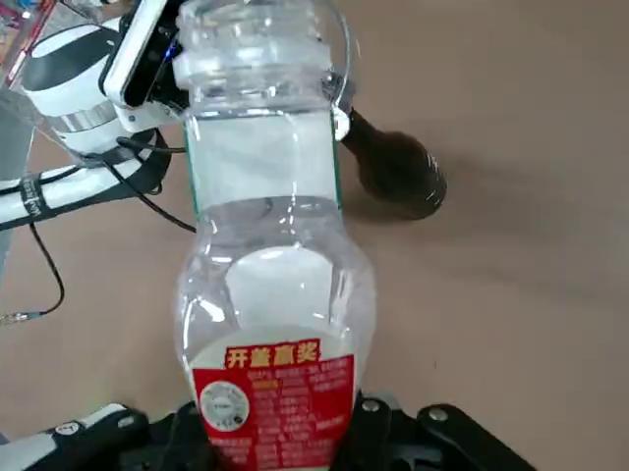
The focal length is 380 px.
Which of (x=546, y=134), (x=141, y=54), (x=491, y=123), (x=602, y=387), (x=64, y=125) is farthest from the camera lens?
(x=491, y=123)

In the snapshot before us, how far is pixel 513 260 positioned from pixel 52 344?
1.055 meters

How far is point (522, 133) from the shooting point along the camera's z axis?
0.511m

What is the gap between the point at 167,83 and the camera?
34.1cm

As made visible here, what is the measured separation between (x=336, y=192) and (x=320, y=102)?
0.079 feet

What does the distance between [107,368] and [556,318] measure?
87.0cm

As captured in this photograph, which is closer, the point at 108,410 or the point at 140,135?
the point at 140,135

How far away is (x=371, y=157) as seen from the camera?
0.379m

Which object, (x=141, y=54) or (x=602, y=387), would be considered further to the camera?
(x=602, y=387)

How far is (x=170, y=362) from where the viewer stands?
2.478ft

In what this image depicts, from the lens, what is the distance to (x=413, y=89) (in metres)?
0.590

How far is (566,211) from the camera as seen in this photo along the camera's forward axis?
0.477 meters

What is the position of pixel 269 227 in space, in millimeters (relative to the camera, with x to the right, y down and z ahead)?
(-12, -3, 99)

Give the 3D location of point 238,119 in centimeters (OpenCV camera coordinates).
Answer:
(-2.0, -3.0, 9.6)

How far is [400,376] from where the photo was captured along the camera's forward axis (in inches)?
21.50

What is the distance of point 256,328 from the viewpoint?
0.091m

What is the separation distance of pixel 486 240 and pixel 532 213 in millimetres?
66

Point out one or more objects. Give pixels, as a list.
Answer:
- green neck band (261, 162)
